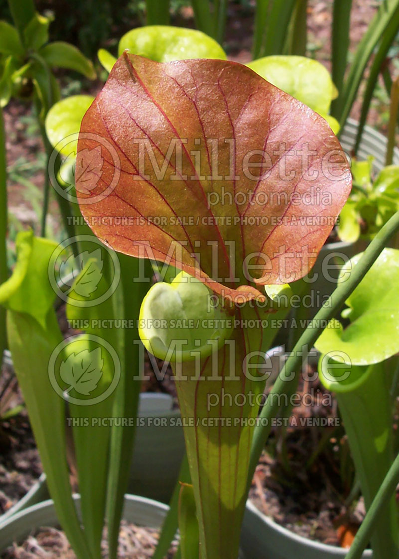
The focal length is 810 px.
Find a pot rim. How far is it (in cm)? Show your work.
Position in the image: (297, 536)
Edges: (245, 506), (370, 558)
Apparent size = √((370 - 245)² + (558 - 506)²) = 135 px
Actual size ≈ 6.5 cm
Distance from the camera = focal length × actual size / apparent size = 810 × 6.5 / 135 = 39.0 cm
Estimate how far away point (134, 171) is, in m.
0.24
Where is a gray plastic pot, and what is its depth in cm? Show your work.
Position in the image: (157, 448)
Edges: (152, 497), (160, 394)
Apparent size = √((160 - 152)² + (497 - 394)²) = 103 px
Actual size ≈ 5.9 cm
Distance from the camera = focal length × actual size / apparent size = 810 × 5.9 / 103 = 46.4 cm
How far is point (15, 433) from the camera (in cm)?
46.2
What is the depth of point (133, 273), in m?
0.31
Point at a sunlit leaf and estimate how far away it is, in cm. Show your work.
Position in the image: (222, 196)
Edges: (91, 106), (327, 232)
Apparent size = √((327 - 91)² + (232 - 106)²) = 268 px
Actual size ≈ 8.0 cm
Distance from the camera = focal length × actual size / apparent size = 810 × 8.0 / 268 = 24.2 cm
